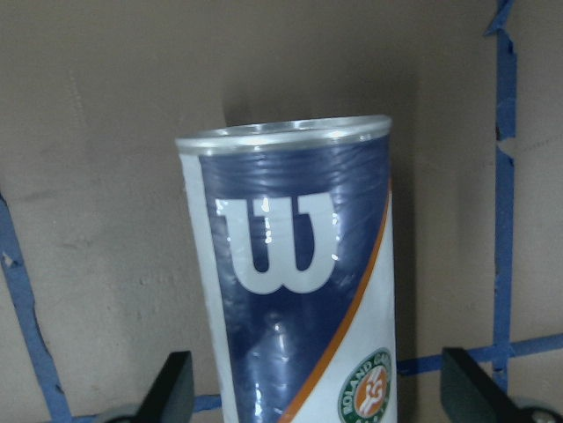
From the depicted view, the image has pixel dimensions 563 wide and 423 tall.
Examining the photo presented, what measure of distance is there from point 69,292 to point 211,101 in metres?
0.112

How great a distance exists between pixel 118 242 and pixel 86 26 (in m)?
0.093

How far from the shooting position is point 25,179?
17.7cm

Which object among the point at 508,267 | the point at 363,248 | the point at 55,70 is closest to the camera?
the point at 363,248

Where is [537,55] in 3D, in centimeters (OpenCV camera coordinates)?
(11.8, -7.2, 19.0)

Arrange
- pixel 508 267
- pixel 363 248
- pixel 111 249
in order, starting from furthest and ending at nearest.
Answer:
pixel 508 267
pixel 111 249
pixel 363 248

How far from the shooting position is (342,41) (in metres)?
0.179

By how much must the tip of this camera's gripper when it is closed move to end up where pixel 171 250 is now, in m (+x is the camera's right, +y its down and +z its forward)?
(-0.065, -0.040, 0.033)

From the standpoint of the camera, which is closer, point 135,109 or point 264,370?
point 264,370

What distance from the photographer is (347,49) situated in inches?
7.09

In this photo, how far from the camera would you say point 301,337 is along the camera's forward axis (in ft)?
0.428

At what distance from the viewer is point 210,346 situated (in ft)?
0.680

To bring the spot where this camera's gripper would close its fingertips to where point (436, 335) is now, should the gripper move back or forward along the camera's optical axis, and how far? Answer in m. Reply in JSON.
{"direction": "forward", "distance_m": 0.061}

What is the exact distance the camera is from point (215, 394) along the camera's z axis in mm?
214

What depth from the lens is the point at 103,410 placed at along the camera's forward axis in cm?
20.9

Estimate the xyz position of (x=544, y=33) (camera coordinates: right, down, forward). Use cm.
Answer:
(12.0, -8.2, 18.8)

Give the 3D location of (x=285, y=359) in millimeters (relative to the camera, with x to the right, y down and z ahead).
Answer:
(0, 49, 133)

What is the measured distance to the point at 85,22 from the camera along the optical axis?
166 mm

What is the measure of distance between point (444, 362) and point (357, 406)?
3.4 centimetres

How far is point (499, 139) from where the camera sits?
0.650 feet

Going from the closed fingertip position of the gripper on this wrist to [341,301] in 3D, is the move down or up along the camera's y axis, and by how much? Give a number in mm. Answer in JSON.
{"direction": "up", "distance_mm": 31}

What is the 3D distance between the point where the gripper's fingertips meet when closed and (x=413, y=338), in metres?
0.084

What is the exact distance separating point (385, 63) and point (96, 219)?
0.149m

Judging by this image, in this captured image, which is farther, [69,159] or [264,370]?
[69,159]

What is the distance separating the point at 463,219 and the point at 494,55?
79mm

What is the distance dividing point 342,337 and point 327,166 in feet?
0.185

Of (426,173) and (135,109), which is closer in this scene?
(135,109)
